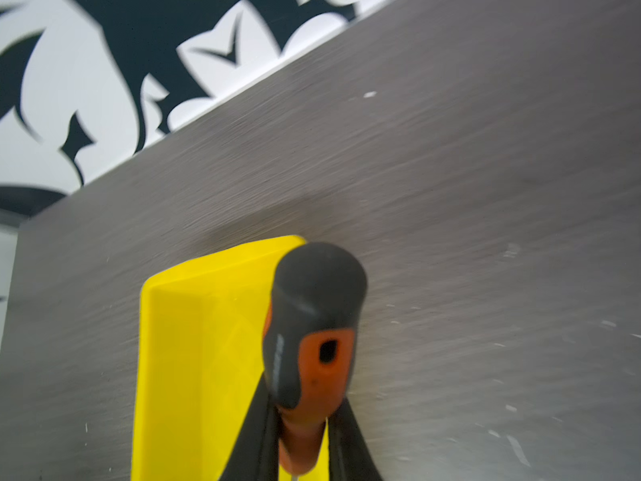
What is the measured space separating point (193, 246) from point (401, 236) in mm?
270

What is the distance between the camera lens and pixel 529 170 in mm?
229

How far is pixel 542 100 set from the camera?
0.238 metres

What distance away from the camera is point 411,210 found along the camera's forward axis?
0.847ft

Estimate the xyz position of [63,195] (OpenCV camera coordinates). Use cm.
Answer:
(-51.5, -8.5, 53.9)

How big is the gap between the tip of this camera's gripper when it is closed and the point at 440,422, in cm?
17.1

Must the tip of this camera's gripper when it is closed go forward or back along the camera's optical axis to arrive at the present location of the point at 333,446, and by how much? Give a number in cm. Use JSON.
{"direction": "back", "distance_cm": 2.7}

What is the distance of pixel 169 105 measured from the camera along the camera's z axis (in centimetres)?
41.9

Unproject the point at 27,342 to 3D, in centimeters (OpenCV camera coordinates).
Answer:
(-50.8, 16.5, 46.7)

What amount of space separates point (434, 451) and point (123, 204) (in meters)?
0.530

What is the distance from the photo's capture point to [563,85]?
0.235 metres

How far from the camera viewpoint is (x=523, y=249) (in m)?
0.217

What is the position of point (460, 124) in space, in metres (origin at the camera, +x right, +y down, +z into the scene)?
(0.136, -0.106, 0.261)

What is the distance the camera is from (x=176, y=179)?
414mm

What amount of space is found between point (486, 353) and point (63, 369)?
56.6 centimetres

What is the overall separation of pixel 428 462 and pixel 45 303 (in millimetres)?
629

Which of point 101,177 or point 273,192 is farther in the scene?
point 101,177

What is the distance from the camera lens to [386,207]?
269mm

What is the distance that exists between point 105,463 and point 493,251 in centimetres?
49.5

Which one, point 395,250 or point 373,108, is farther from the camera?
point 373,108

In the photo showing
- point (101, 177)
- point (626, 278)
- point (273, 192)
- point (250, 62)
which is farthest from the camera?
point (101, 177)

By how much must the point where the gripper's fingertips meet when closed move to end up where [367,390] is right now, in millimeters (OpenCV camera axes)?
(42, 72, 141)

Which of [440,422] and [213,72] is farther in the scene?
[213,72]

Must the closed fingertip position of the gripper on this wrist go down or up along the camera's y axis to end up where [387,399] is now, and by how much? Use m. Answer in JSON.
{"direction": "down", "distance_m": 0.076}

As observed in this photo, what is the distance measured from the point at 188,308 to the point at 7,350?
19.07 inches

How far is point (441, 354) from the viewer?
0.726ft

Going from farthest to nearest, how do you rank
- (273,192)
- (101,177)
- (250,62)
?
(101,177) → (250,62) → (273,192)
